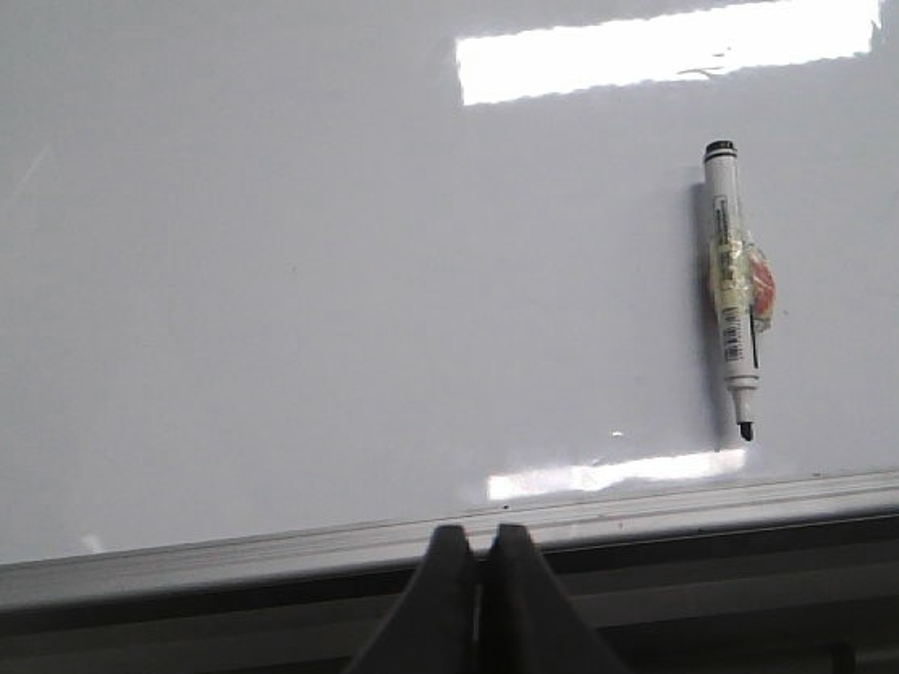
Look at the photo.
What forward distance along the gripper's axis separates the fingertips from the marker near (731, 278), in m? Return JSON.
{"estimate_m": 0.236}

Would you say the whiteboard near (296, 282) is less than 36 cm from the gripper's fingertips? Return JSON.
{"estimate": true}

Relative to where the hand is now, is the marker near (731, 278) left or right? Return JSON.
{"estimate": "right"}

